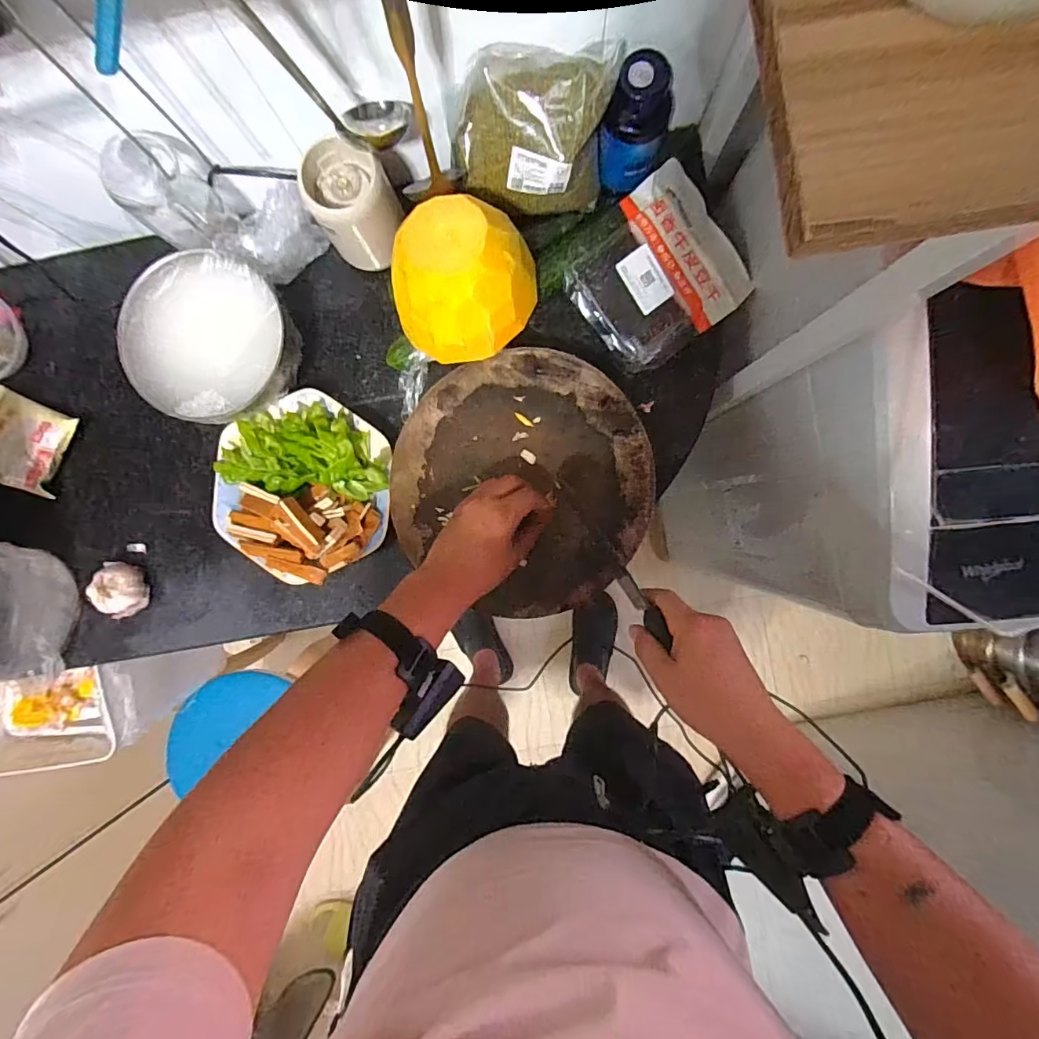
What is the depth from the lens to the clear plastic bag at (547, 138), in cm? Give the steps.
Edges: (534, 45), (534, 215)
Physical span across the line of sight ≈ 16.6 cm
Span in the image = 215 - 45 = 170 px
Focal length ≈ 500 px
Depth = focal length * physical span / span in the image = 500 * 16.6 / 170 = 48.8 cm
